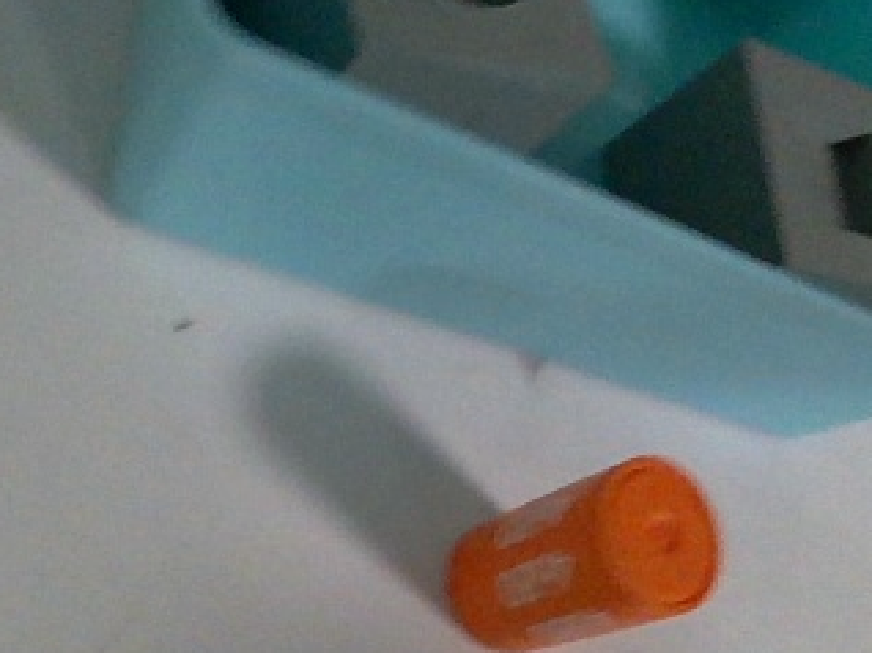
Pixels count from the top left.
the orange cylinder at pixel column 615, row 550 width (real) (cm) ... 4.1
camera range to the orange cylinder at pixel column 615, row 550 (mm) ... 290
